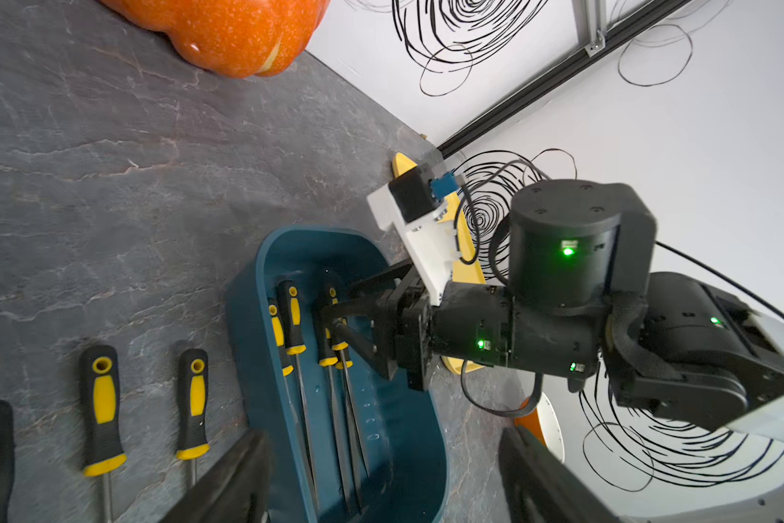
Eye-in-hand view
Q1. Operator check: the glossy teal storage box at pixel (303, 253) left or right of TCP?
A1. The glossy teal storage box at pixel (303, 253)? left.

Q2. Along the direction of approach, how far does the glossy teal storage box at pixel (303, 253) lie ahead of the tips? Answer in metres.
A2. Close to 0.210 m.

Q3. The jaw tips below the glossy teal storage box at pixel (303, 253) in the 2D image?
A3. Yes.

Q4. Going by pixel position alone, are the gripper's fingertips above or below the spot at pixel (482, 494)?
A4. In the camera image, the gripper's fingertips are above the spot at pixel (482, 494).

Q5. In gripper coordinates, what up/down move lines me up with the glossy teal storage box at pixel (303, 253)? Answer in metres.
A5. The gripper should go 0.045 m down.

